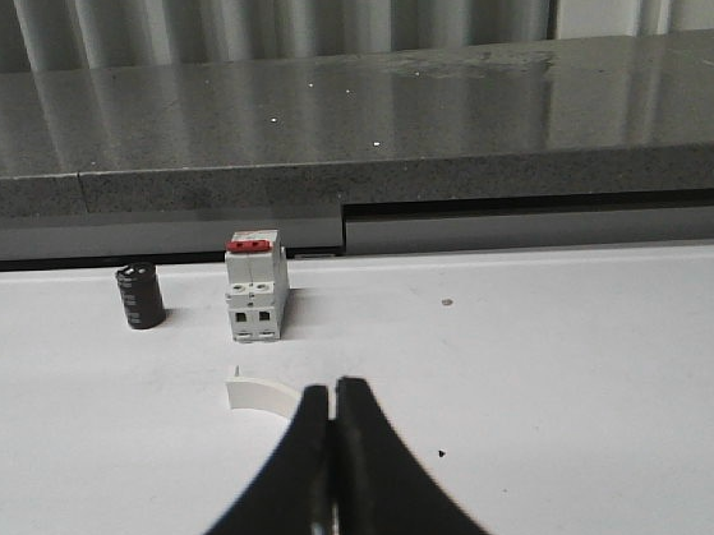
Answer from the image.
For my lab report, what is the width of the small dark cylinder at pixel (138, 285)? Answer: About 3 cm
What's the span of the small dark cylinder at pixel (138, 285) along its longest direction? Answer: About 5 cm
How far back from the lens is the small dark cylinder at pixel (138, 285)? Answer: About 48 cm
